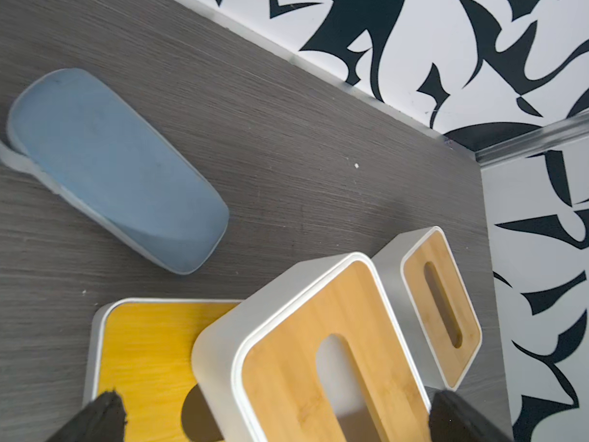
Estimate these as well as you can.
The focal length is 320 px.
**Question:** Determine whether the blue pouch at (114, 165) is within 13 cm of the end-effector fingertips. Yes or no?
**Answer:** no

